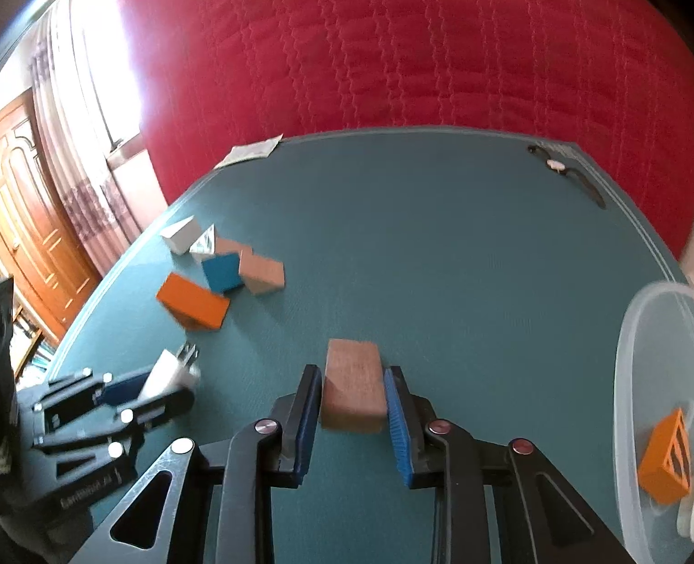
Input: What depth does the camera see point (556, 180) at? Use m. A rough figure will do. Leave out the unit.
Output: 0.28
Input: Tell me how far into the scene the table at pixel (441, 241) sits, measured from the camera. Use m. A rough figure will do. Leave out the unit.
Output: 0.23
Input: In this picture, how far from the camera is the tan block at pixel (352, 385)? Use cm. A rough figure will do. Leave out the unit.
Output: 11
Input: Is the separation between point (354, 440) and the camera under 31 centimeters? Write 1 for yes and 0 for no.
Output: 1
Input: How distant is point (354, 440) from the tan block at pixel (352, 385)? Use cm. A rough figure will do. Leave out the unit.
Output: 4
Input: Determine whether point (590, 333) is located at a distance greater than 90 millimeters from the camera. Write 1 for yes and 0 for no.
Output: 1
